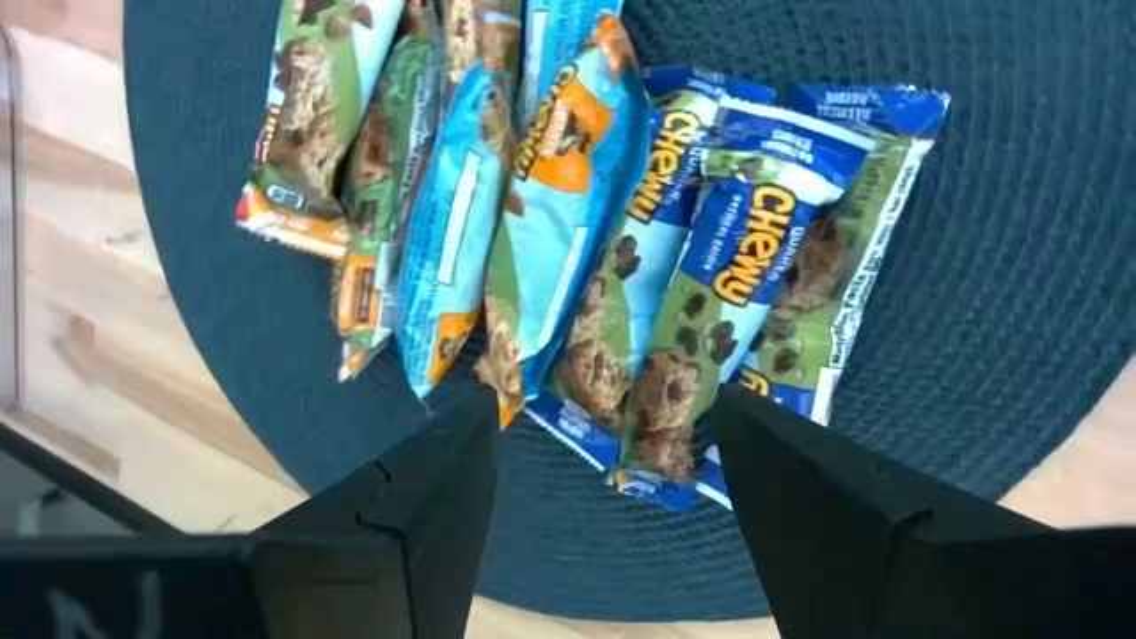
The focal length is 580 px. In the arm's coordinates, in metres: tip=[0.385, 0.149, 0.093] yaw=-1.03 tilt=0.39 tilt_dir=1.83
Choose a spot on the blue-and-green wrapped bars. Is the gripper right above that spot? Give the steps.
Blue-and-green wrapped bars: at (746, 267)
Spot straight below the gripper: (686, 324)
Offset right in the picture ≈ 0.015 m
Offset up in the picture ≈ 0.018 m
Picture right, in the arm's axes = (cos(yaw), sin(yaw)) = (cos(-1.03), sin(-1.03)) = (0.515, -0.857)
Picture up, in the arm's axes = (-sin(yaw), cos(yaw)) = (0.857, 0.515)
Move = offset right × picture right + offset up × picture up = 0.015 × (0.515, -0.857) + 0.018 × (0.857, 0.515) = (0.023, -0.004) m
New position = tip + move = (0.385, 0.149) + (0.023, -0.004) = (0.408, 0.145) m
Length of the move = √(0.023² + (-0.004)²) = 0.023 m
Lined up (within 0.02 m)? 0.023 ≥ 0.02, so no
